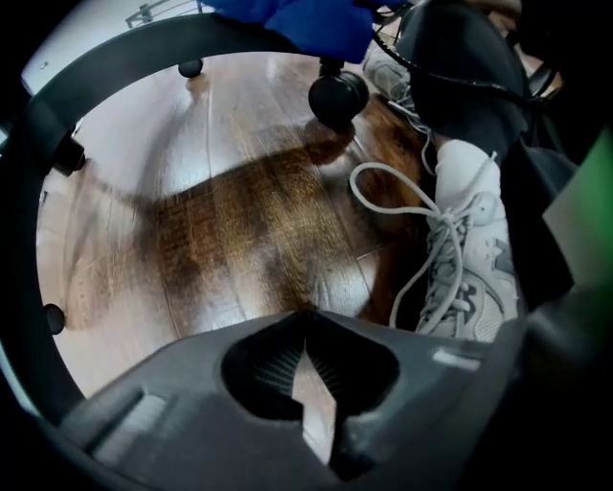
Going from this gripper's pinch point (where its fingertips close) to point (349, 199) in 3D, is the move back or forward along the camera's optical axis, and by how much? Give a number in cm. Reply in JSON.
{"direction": "forward", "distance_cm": 2.0}

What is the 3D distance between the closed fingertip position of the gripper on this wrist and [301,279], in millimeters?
26

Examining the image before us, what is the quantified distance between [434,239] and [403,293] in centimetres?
5.8

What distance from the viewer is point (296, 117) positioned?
14.9cm

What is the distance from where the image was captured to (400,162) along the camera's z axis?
0.151m

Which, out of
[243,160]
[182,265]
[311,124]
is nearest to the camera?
[182,265]

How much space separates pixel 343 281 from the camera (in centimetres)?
11.3

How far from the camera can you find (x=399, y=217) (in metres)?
0.132

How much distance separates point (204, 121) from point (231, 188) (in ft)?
0.431

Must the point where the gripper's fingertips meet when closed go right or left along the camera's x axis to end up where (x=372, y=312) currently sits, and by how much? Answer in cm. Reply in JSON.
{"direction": "right", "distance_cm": 5.0}

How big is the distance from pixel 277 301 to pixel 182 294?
0.083m

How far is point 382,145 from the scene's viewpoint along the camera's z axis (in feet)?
0.505

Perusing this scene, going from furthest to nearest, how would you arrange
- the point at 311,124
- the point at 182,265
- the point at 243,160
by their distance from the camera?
1. the point at 311,124
2. the point at 243,160
3. the point at 182,265

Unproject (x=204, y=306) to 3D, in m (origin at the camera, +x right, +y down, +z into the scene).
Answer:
(-0.080, 0.053, 0.097)

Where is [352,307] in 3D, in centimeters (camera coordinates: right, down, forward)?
(4.0, 5.5, 10.9)

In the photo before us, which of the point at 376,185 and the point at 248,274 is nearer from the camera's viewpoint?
the point at 248,274

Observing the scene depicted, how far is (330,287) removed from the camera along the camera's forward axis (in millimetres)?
111

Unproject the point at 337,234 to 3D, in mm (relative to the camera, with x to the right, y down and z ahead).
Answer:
(29, -6, 121)

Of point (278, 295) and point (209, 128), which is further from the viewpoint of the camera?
point (209, 128)

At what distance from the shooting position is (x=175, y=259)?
102mm

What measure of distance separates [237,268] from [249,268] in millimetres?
10

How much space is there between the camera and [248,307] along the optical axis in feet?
0.334

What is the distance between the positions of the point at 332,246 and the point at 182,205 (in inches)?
5.73

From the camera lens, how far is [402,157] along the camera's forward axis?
0.154 metres

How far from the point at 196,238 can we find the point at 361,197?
15.0cm

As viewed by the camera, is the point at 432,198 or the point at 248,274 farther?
the point at 432,198

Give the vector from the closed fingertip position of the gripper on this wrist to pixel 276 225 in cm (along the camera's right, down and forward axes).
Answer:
(-3.1, -6.6, 0.8)
